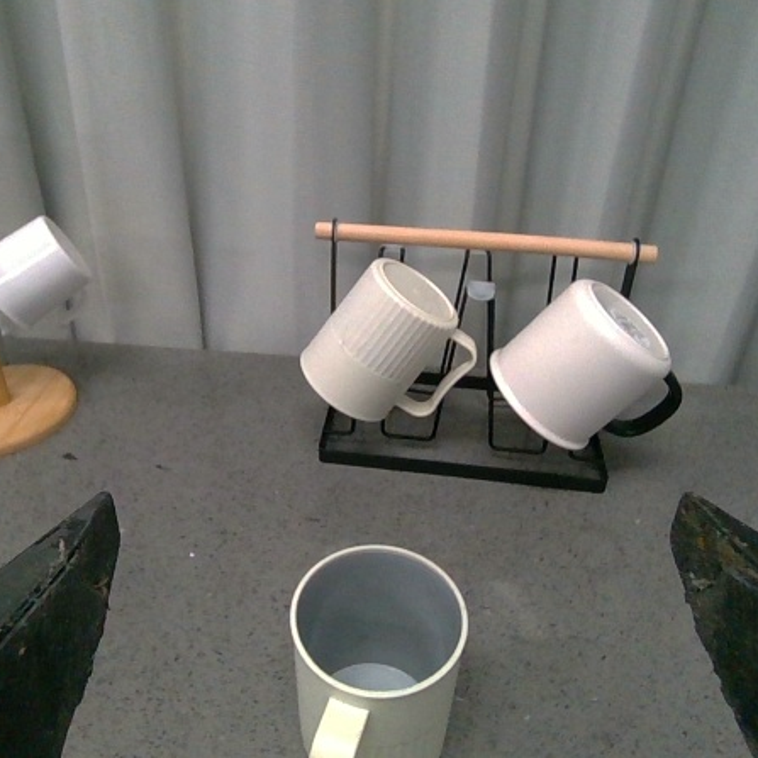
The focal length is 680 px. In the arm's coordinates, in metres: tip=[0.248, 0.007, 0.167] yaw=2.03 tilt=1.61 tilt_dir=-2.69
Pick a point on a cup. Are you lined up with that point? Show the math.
Cup: at (375, 658)
Where the gripper would land if lowered straight down: below the picture
Gap right in the picture: about 0.013 m
Gap up in the picture: about 0.186 m
Picture right, in the arm's axes = (cos(yaw), sin(yaw)) = (cos(2.03), sin(2.03)) = (-0.443, 0.896)
Picture up, in the arm's axes = (-sin(yaw), cos(yaw)) = (-0.896, -0.443)
Move = gap right * picture right + gap up * picture up = 0.013 * (-0.443, 0.896) + 0.186 * (-0.896, -0.443) = (-0.172, -0.071) m
Goal = tip + move = (0.248, 0.007) + (-0.172, -0.071) = (0.076, -0.064) m
Length of the move = sqrt((-0.172)^2 + (-0.071)^2) = 0.186 m
Lined up (within 0.02 m)? 0.186 >= 0.02, so no
